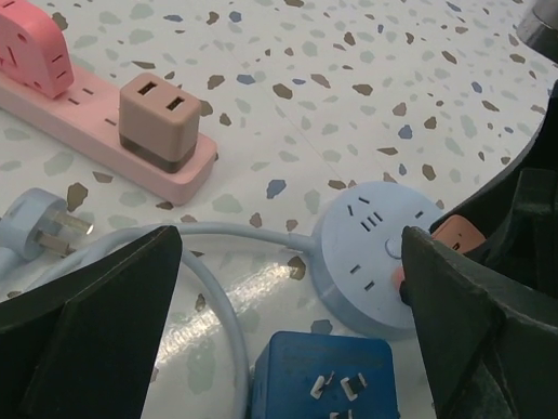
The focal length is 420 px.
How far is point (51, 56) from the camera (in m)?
0.235
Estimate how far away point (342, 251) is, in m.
0.258
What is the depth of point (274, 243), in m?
0.279
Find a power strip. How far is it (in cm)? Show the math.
Position in the image: (357, 257)
Opposite edges: (354, 329), (385, 182)
Size in pixels = √((385 - 354)² + (329 - 182)²) = 150 px
Physical size ≈ 9.9 cm
Depth = focal length × physical size / size in pixels = 420 × 9.9 / 150 = 27.7 cm
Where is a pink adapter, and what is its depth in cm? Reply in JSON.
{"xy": [11, 38], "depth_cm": 23.2}
